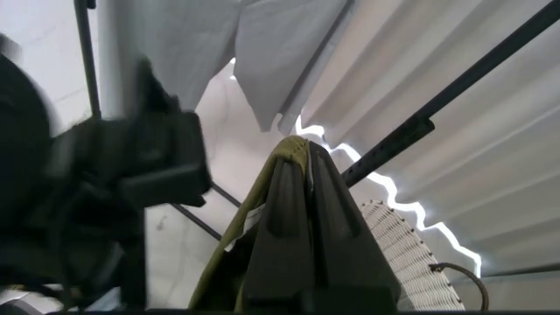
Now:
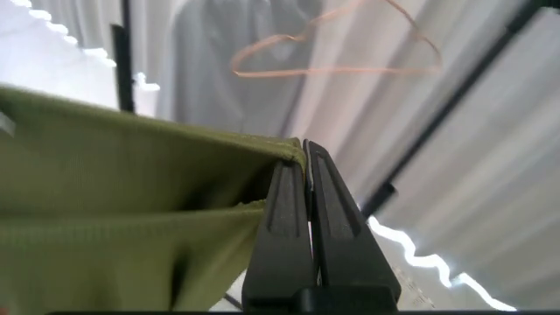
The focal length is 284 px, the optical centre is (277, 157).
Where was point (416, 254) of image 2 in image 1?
[397, 199]
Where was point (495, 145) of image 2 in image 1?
[514, 95]
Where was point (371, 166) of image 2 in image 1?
[372, 105]
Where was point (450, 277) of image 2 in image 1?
[424, 222]
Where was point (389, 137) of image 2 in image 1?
[400, 74]
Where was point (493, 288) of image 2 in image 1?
[464, 236]
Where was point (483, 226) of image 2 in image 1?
[473, 178]
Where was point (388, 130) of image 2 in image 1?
[399, 66]
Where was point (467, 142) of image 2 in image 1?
[484, 88]
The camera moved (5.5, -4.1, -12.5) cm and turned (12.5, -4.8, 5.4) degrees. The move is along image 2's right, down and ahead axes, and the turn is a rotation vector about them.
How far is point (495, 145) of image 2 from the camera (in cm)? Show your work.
Same point in image 1: (514, 95)
Lens distortion: small
With the camera's turn undone = (514, 95) rotated by (-12.5, 4.8, -5.4) degrees = (544, 132)
Disparity in x = 544 - 495 = 49 px
Pixels from centre = 544 - 277 = 267 px
Depth = (focal length * move right - pixels from centre * move ahead) / disparity = (284 * 5.5 - 267 * (-12.5)) / 49 = (1562 - (-3337.5)) / 49 = 4899.5 / 49 = 100.0 cm
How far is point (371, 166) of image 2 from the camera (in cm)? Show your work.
Same point in image 1: (372, 105)
Lens distortion: small
With the camera's turn undone = (372, 105) rotated by (-12.5, 4.8, -5.4) degrees = (395, 157)
Disparity in x = 395 - 371 = 24 px
Pixels from centre = 395 - 277 = 118 px
Depth = (focal length * move right - pixels from centre * move ahead) / disparity = (284 * 5.5 - 118 * (-12.5)) / 24 = (1562 - (-1475)) / 24 = 3037 / 24 = 126.5 cm
